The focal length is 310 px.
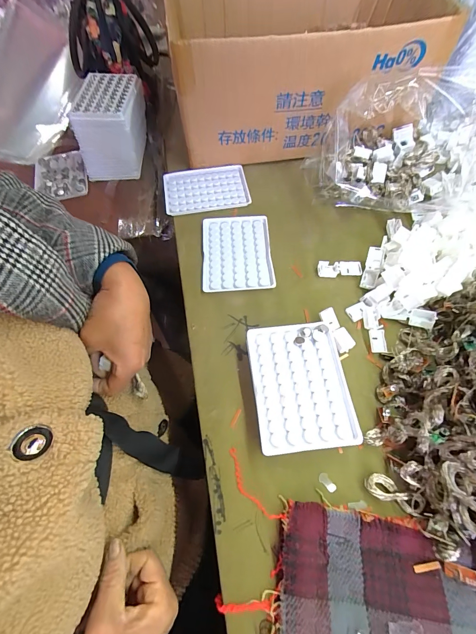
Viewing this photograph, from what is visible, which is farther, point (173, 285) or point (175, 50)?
point (173, 285)

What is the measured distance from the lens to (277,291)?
40.6 cm

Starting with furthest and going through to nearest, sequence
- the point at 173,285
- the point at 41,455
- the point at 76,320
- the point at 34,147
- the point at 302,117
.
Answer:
the point at 173,285 > the point at 34,147 > the point at 302,117 > the point at 76,320 > the point at 41,455

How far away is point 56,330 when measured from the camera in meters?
0.287

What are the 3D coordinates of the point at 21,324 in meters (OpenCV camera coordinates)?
(-0.178, 0.006, 0.258)

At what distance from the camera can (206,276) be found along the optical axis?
416mm

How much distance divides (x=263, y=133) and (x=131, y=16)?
436mm

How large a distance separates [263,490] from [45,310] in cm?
25.1

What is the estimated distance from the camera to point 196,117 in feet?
1.484

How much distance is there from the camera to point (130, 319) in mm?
320

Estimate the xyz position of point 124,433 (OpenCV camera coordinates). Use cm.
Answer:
(-11.5, 11.8, 31.6)

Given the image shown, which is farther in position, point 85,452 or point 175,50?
point 175,50

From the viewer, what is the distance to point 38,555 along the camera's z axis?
7.08 inches

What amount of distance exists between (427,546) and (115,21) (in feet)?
2.746

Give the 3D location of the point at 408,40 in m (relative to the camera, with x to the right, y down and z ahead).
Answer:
(0.213, -0.347, 0.393)

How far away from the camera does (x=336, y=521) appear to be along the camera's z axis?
27.2cm

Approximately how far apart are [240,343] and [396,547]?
0.771ft

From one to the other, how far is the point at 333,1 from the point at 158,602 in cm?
93.7

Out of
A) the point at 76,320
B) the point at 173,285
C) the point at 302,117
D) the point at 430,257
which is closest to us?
the point at 76,320

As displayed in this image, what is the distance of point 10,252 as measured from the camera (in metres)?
0.229

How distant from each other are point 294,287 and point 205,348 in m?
0.140

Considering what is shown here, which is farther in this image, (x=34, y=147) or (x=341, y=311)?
(x=34, y=147)

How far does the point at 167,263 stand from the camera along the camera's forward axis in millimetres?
1134
